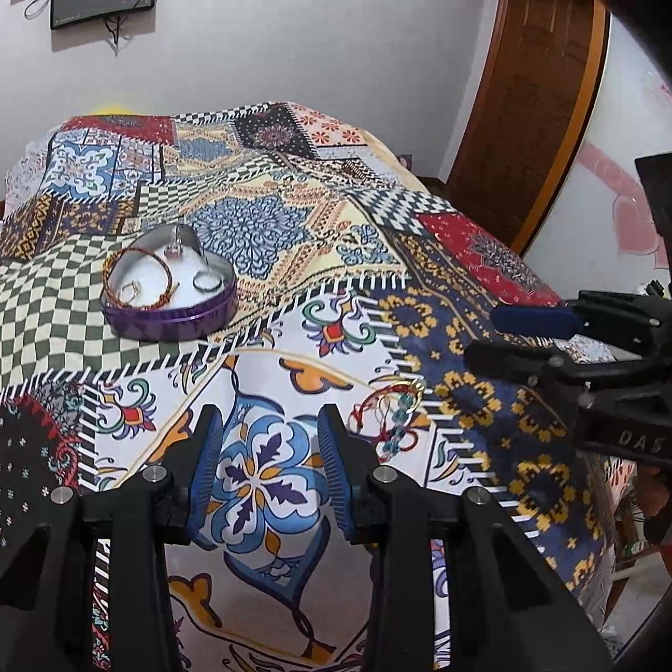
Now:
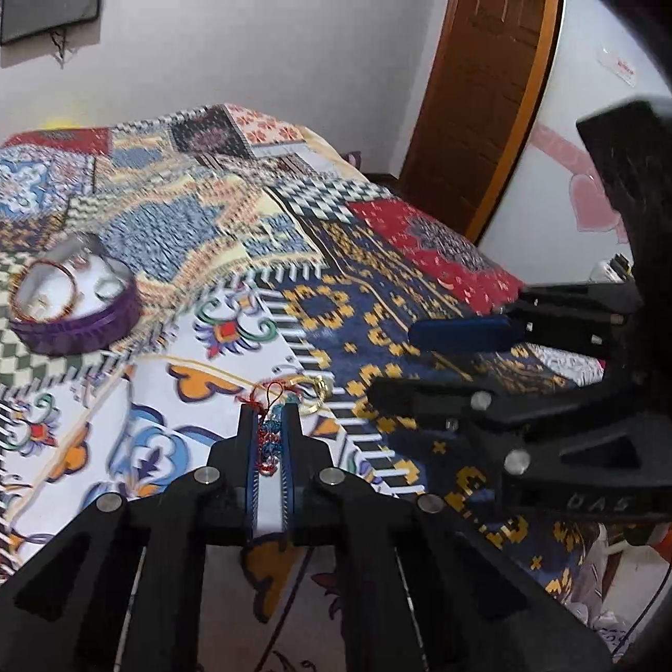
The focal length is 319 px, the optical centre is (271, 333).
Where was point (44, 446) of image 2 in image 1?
[140, 430]
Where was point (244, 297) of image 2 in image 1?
[346, 302]
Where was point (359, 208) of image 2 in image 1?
[428, 221]
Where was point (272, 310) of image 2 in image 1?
[370, 316]
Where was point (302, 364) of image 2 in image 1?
[398, 366]
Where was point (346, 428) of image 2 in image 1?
[436, 422]
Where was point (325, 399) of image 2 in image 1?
[420, 398]
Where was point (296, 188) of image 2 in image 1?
[373, 198]
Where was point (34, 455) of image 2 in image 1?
[128, 439]
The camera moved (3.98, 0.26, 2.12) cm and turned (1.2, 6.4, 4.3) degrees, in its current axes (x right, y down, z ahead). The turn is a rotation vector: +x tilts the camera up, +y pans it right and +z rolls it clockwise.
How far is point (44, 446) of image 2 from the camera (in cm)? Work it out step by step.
Same point in image 1: (140, 430)
Lens distortion: too large to triangulate
Estimated depth ≈ 14.2 cm
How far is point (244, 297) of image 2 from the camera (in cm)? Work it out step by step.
Same point in image 1: (346, 302)
Lens distortion: small
Corrected for the turn = (346, 302) rotated by (-1.2, -6.4, -4.3) degrees = (307, 305)
Parallax in x = 307 − 244 = 63 px
Pixels from centre = 307 − 271 = 36 px
Depth = (focal length × move right − pixels from centre × move ahead) / parallax = (319 × 3.98 − 36 × 2.12) / 63 = (1269.62 − 76.32) / 63 = 1193.3 / 63 = 18.9 cm
